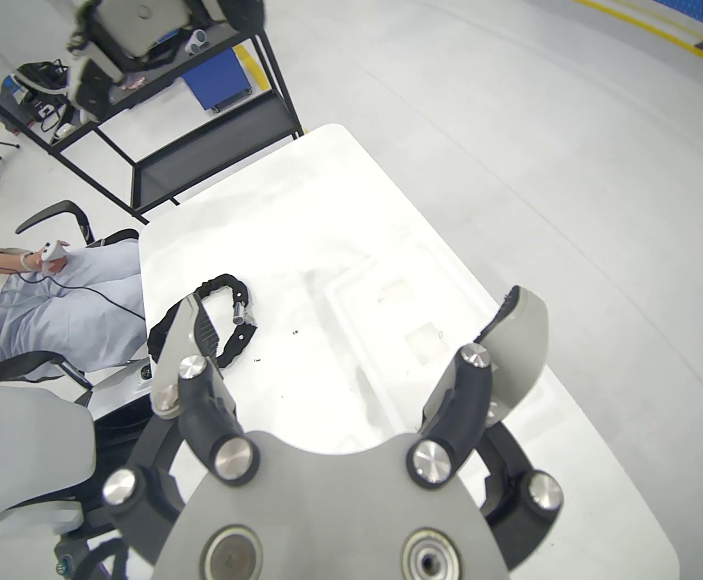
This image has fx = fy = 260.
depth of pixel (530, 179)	113.6 centimeters
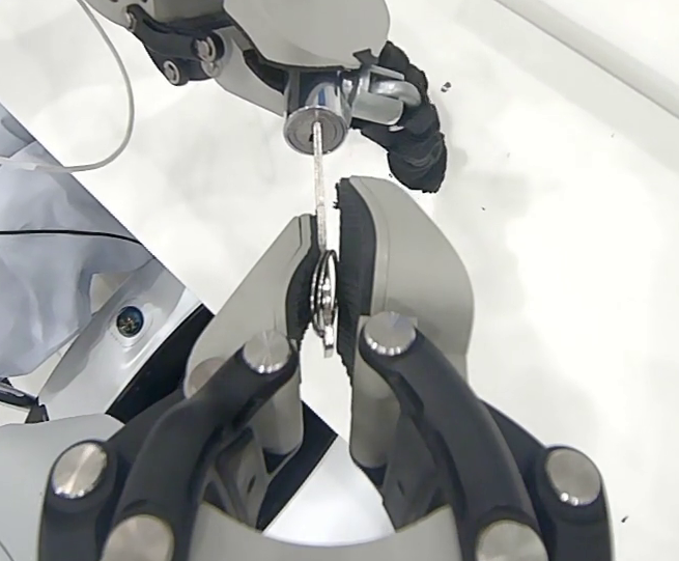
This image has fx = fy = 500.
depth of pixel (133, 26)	17.4 centimeters
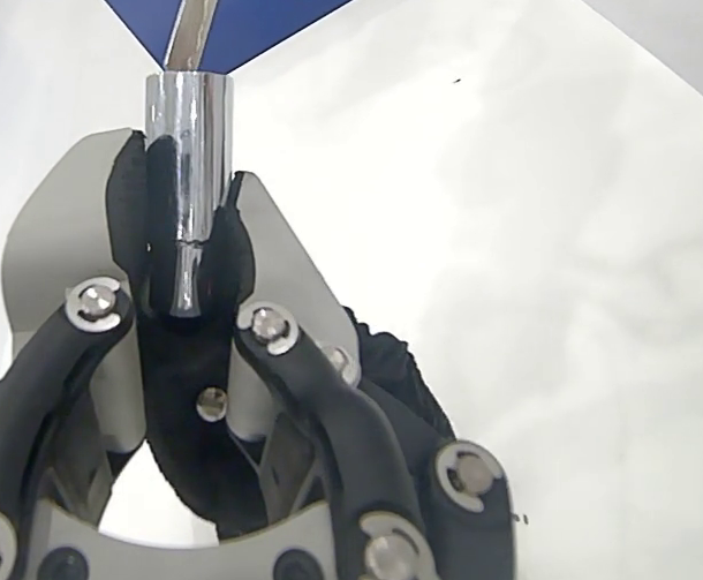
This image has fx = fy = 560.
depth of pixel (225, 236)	10.9 centimeters
